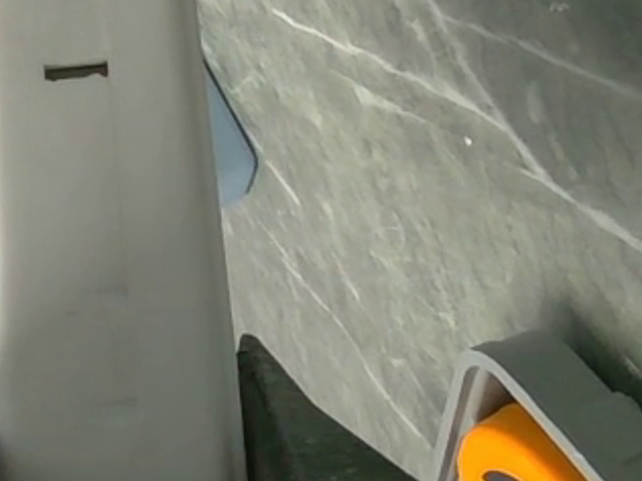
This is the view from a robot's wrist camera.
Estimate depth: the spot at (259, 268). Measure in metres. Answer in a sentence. Relative to the camera, the spot at (259, 268) sits at a depth of 0.418 metres.
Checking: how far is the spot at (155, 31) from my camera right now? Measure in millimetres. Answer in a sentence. In camera coordinates, the spot at (155, 31) has a depth of 107 millimetres.
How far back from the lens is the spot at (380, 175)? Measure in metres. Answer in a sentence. The spot at (380, 175) lies at roughly 0.266 metres from the camera.
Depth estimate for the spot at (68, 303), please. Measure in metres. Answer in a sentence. The z-distance from the camera to the spot at (68, 303) is 0.098 metres.
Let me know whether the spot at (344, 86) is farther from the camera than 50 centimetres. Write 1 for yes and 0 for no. 0
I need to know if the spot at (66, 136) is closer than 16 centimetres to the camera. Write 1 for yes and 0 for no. 1
